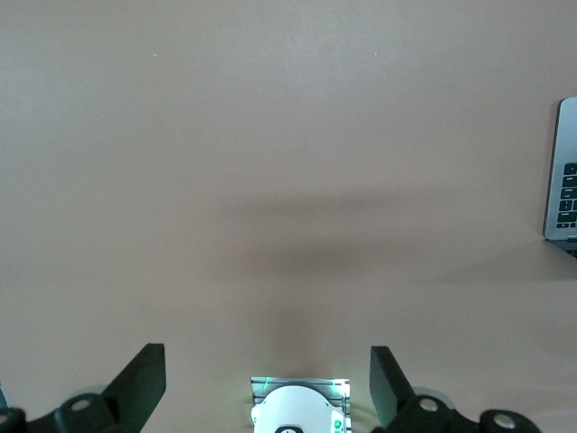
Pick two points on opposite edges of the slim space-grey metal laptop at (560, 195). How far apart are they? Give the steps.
Actual size ≈ 21.7 cm
Endpoints: (560, 104), (560, 247)
Size in the image = 247 − 104 = 143 px
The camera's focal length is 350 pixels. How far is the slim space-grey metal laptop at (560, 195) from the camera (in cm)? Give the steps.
Depth = focal length × actual size ÷ size in the image = 350 × 21.7 ÷ 143 = 53.1 cm
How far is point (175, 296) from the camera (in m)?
0.650
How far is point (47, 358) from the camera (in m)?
0.732
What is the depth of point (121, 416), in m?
0.113
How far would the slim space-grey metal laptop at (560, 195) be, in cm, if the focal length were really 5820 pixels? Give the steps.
Depth = focal length × actual size ÷ size in the image = 5820 × 21.7 ÷ 143 = 883.2 cm
